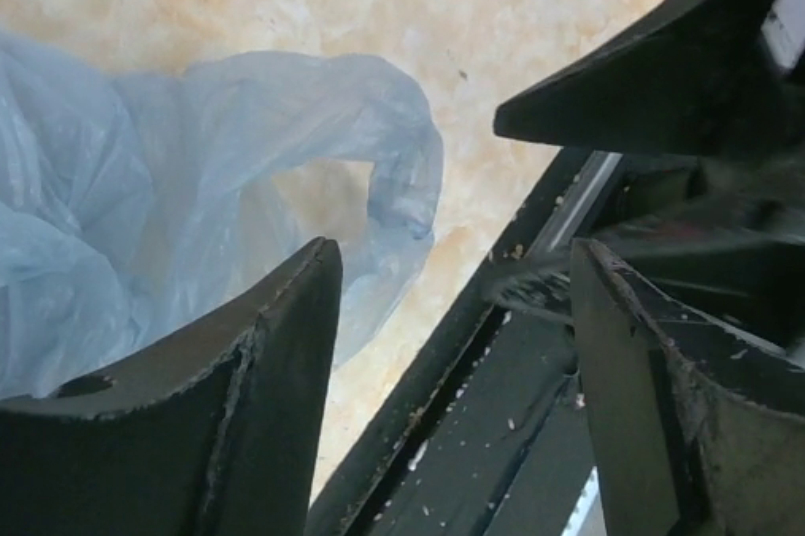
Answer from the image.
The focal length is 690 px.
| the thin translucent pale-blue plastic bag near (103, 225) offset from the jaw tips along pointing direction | 2.4 in |
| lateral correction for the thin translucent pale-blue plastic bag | 4.9 in to the left |
